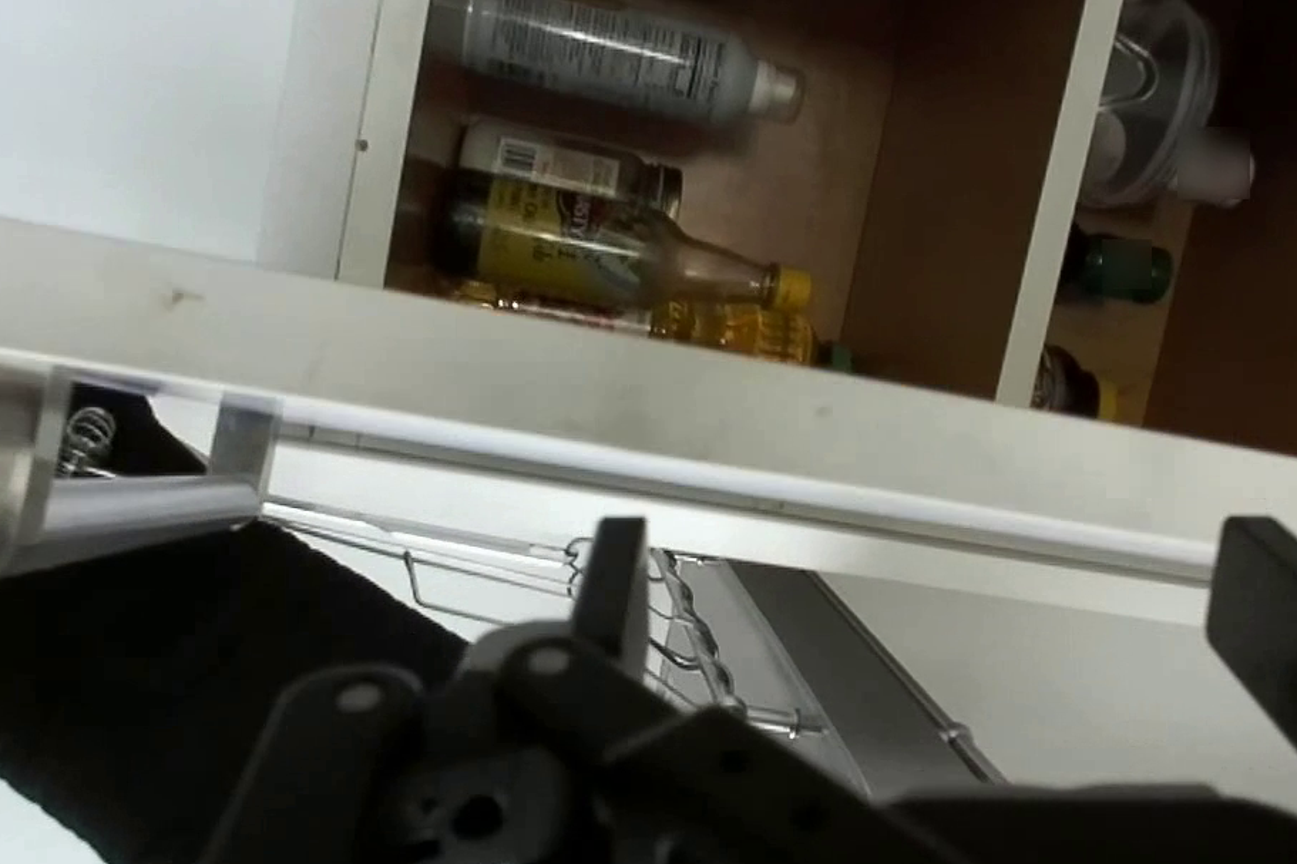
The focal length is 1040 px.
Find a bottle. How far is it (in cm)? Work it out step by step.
Position in the image: (538, 36)
Edges: (603, 101), (626, 7)
Size in pixels = √((626 − 603)² + (101 − 7)²) = 97 px
Physical size ≈ 5.1 cm
Distance from the camera = focal length × physical size ÷ size in pixels = 1040 × 5.1 ÷ 97 = 54.7 cm
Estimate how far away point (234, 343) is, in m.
0.15
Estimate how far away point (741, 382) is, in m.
0.16
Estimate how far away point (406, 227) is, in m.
0.47
